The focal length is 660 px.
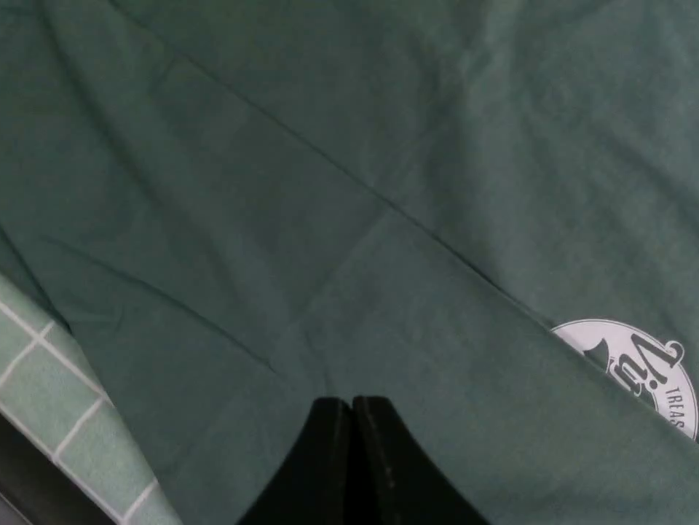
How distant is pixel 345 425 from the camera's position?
0.332ft

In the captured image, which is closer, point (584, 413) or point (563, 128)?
point (584, 413)

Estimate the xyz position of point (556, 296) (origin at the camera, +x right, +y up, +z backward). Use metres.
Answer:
(0.097, -0.016, -0.312)

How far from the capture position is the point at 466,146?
1.085ft

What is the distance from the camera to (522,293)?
1.028ft

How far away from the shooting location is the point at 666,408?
0.297 metres

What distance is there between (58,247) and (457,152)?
0.212m

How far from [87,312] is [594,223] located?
254 millimetres

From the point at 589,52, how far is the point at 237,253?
0.662 ft

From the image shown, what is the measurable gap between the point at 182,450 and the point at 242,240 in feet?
0.350

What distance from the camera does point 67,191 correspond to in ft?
1.150

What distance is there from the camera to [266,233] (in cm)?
33.2

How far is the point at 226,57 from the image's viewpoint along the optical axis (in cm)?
35.5

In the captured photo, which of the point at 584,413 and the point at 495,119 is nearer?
the point at 584,413

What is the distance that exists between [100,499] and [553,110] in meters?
0.292

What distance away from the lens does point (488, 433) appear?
30.2 centimetres

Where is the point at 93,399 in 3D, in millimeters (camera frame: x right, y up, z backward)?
(-128, -69, -327)

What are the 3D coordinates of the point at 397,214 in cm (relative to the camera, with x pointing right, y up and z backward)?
(2.4, 2.4, -32.7)

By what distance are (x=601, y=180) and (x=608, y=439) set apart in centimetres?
12.0

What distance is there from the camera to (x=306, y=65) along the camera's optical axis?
34.9cm
